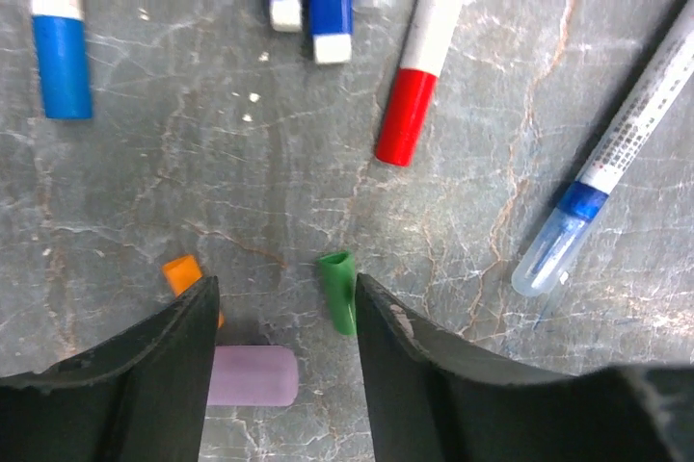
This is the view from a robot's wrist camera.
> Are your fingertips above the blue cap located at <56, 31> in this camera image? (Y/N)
N.
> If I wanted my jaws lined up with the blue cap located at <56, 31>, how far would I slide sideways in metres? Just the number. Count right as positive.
-0.071
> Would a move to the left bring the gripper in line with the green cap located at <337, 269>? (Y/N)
N.
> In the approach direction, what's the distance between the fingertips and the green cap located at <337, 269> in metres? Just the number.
0.006
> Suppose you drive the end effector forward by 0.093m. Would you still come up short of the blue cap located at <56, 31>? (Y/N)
N.
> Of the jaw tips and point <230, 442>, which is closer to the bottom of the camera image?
Point <230, 442>.
